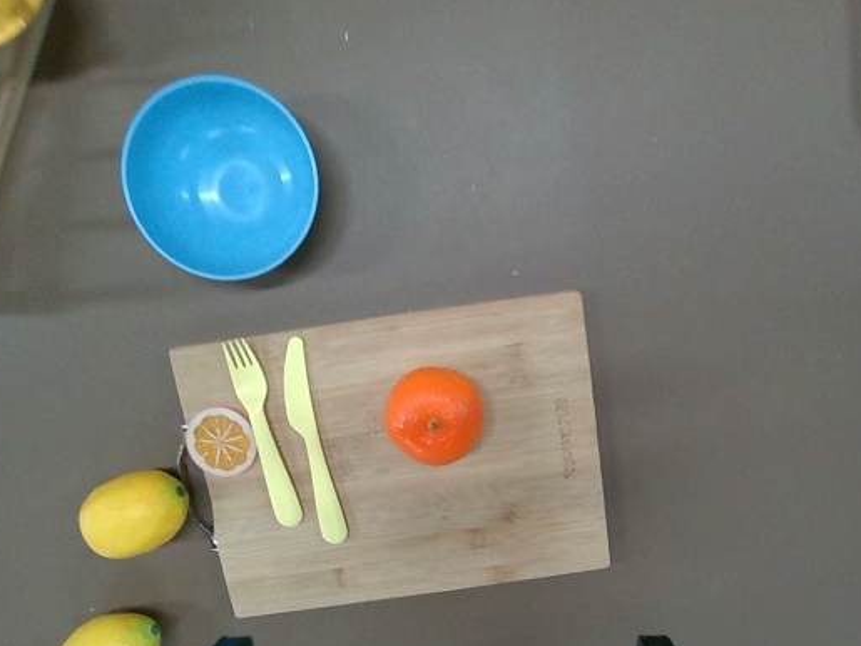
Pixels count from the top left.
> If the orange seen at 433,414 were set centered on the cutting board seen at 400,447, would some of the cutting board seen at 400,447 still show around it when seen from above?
yes
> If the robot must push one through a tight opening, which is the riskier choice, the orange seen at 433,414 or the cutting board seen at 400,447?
the cutting board
